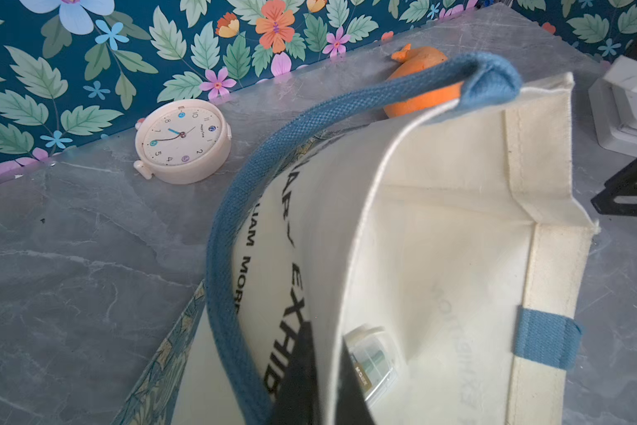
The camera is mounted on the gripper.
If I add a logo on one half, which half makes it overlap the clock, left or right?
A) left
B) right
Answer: A)
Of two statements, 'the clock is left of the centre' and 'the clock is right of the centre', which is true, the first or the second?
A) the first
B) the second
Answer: A)
